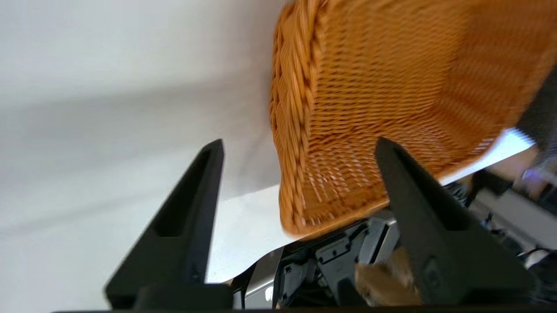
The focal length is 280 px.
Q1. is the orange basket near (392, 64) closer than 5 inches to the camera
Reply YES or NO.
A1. NO

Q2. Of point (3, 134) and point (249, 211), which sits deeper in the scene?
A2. Point (249, 211)

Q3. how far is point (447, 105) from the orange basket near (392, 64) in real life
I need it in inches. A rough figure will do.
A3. Roughly 4 inches

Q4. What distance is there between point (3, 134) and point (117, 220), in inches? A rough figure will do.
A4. Roughly 4 inches

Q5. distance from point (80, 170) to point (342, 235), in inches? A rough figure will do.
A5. Roughly 17 inches

